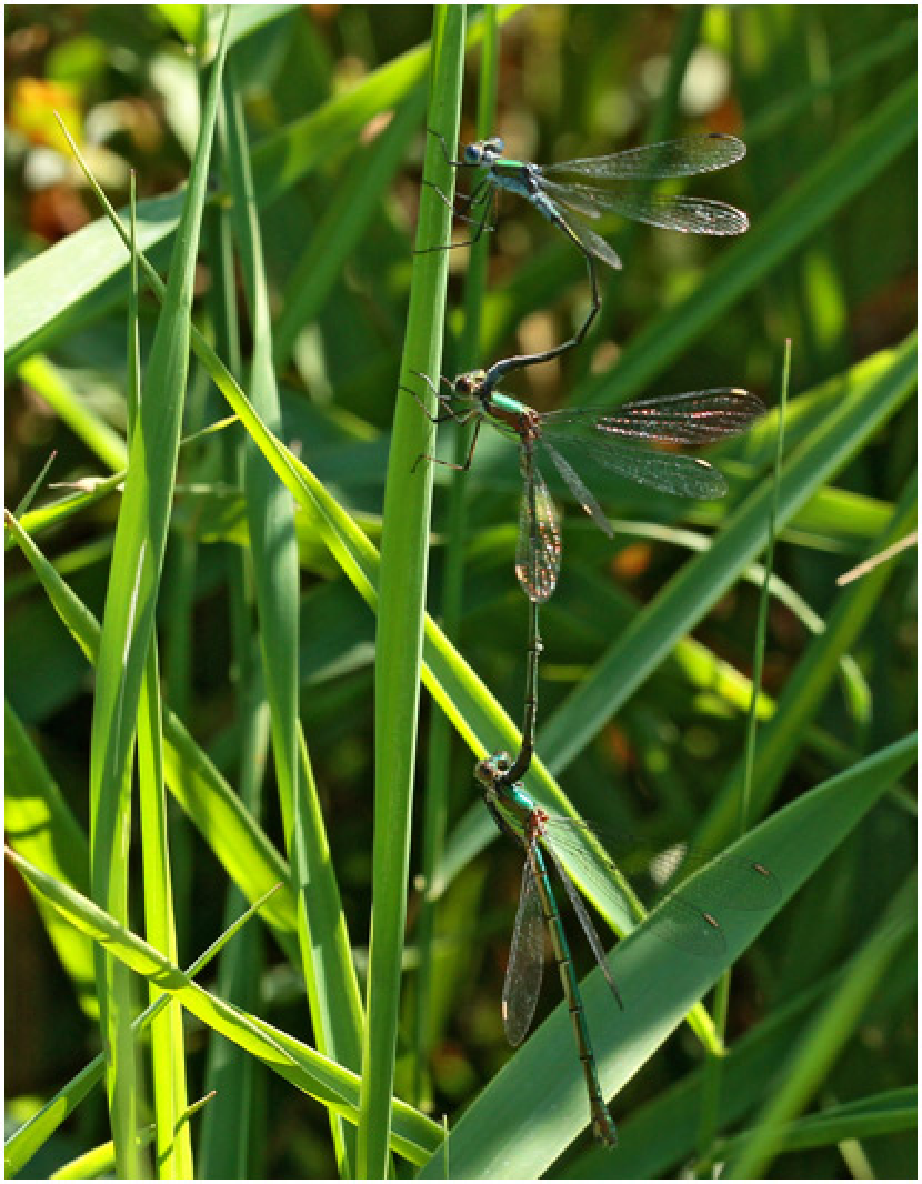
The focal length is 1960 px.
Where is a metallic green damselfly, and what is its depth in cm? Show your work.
Location: (594, 447)
Opposite edges: (438, 460), (763, 412)
Span in pixels = √((763 - 438)² + (460 - 412)²) = 329 px
True span ≈ 3.4 cm
Depth = focal length · true span / span in pixels = 1960 · 3.4 / 329 = 20.3 cm
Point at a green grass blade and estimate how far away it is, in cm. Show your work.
Location: (403, 611)
Opposite edges: (367, 1171), (447, 7)
Span in pixels = √((447 - 367)² + (1171 - 7)²) = 1167 px
True span ≈ 9.3 cm
Depth = focal length · true span / span in pixels = 1960 · 9.3 / 1167 = 15.6 cm
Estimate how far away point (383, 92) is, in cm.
22.2
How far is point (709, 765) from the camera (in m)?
0.25
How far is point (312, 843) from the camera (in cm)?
17.4
